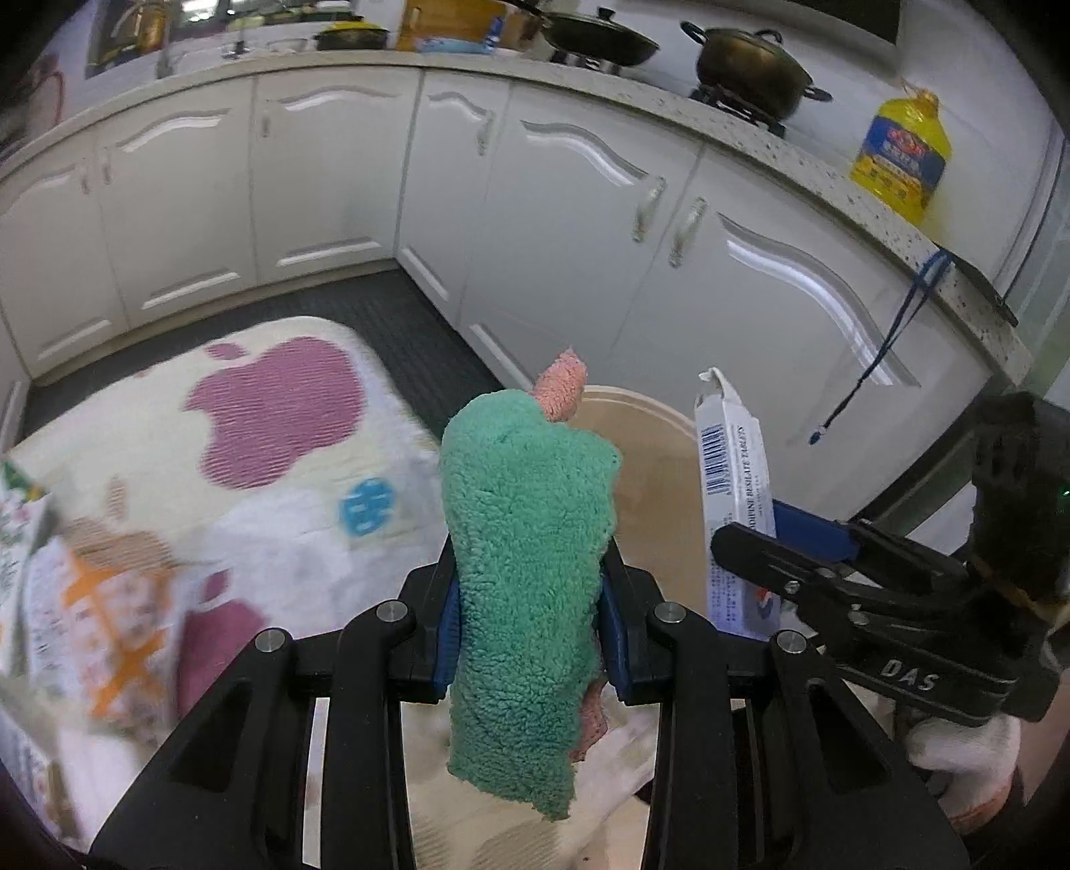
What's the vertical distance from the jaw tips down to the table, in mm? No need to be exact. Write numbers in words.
Seventy-six millimetres.
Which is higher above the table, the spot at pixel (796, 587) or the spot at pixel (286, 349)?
The spot at pixel (796, 587).
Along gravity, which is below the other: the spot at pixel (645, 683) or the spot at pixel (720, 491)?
The spot at pixel (720, 491).
